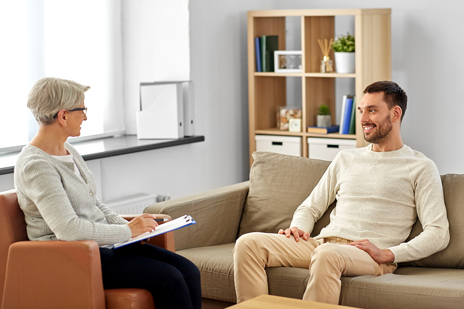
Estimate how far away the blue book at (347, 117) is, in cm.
737.4
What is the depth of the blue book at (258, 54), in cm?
773.8
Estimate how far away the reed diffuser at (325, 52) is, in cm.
755.2
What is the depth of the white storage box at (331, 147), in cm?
750.2
